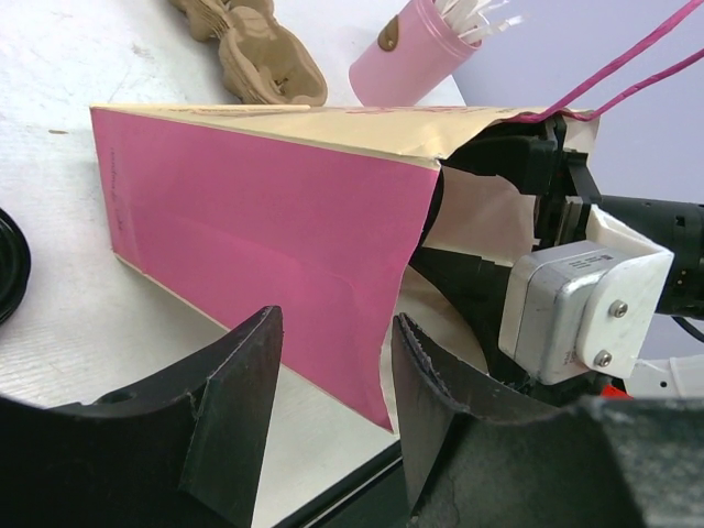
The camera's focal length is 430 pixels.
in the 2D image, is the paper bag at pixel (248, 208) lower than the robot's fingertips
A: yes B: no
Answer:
B: no
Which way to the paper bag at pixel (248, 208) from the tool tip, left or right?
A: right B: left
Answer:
B: left
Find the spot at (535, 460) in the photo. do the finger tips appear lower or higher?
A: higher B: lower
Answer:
A: higher
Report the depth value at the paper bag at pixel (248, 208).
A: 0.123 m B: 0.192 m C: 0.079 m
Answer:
B: 0.192 m
